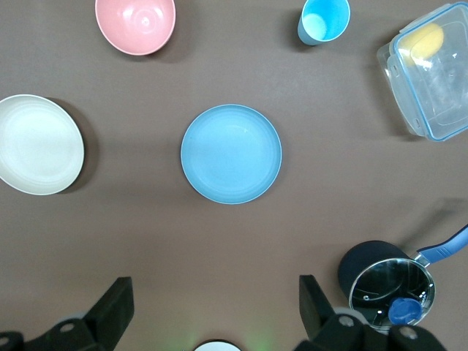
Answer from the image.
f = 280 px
- hand lined up w/ the blue plate at <231, 154> to within 1 in?
(a) Yes (b) No
- (b)
- Please tell me the depth of the blue plate at <231, 154> as seen from the camera.
(a) 80.5 in (b) 42.5 in (c) 22.4 in
- (c)
